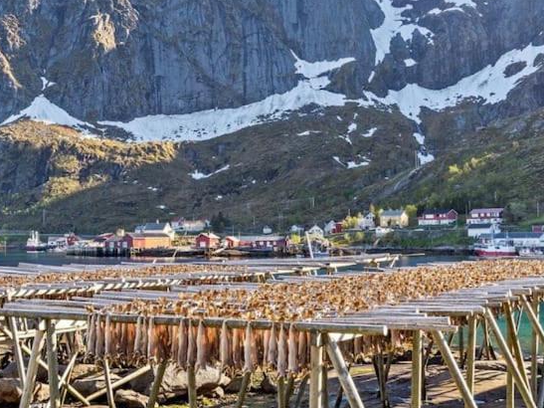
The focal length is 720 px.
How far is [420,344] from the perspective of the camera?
13918 millimetres

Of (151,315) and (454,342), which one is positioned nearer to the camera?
(151,315)

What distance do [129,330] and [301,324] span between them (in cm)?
364

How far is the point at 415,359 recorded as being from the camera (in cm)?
1443

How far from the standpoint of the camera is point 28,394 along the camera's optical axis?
12.3 m

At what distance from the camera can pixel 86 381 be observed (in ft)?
77.3

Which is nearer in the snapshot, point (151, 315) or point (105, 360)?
point (151, 315)

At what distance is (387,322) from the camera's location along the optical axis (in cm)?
1199

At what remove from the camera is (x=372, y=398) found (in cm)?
2459

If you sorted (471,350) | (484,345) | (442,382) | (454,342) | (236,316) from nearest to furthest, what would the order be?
(236,316) < (471,350) < (442,382) < (484,345) < (454,342)

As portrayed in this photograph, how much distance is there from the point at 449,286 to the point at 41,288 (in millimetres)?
12147

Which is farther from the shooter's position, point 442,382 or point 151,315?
point 442,382

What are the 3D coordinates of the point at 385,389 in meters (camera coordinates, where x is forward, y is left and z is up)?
(21.59, -3.19, -5.29)

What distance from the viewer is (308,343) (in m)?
12.2

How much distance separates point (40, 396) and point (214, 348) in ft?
37.9

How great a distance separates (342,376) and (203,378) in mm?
14089

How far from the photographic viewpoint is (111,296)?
1717cm

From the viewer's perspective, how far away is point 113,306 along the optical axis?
575 inches

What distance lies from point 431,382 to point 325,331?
16841mm

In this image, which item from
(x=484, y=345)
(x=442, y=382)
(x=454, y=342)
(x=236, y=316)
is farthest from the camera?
(x=454, y=342)

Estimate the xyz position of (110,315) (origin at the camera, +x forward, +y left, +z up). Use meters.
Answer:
(13.46, 3.02, -2.10)

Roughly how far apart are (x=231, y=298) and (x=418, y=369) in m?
4.25

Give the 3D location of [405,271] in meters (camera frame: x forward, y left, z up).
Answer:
(29.09, -5.11, -2.59)
